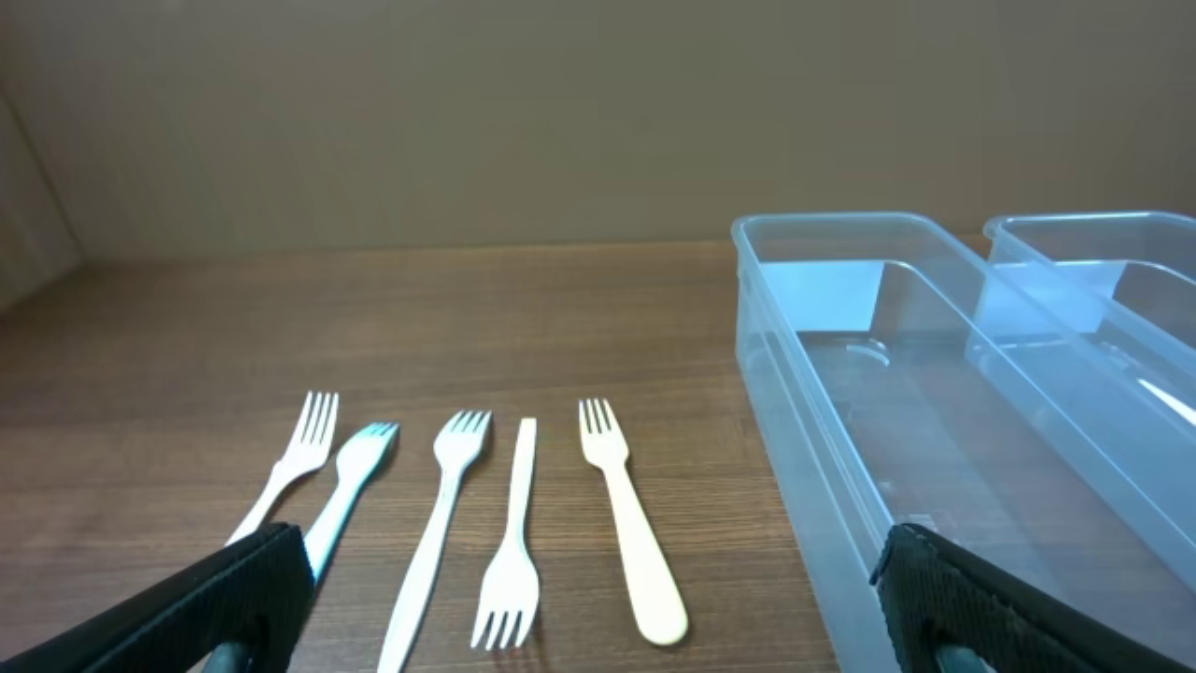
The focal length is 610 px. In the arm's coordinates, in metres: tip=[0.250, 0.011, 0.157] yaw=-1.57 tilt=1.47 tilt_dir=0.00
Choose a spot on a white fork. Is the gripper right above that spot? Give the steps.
White fork: at (509, 599)
Going straight down, the gripper lands: below the image
Error right in the image: about -0.045 m
Error up in the image: about 0.108 m
Image right, in the arm's axes = (cos(yaw), sin(yaw)) = (cos(-1.57), sin(-1.57)) = (0.001, -1.000)
Image up, in the arm's axes = (-sin(yaw), cos(yaw)) = (1.000, 0.001)
Move = error right * image right + error up * image up = -0.045 * (0.001, -1.000) + 0.108 * (1.000, 0.001) = (0.108, 0.045) m
New position = tip + move = (0.250, 0.011) + (0.108, 0.045) = (0.358, 0.056) m
Length of the move = sqrt(0.108^2 + 0.045^2) = 0.117 m
Lined up (within 0.02 m)? 0.117 >= 0.02, so no
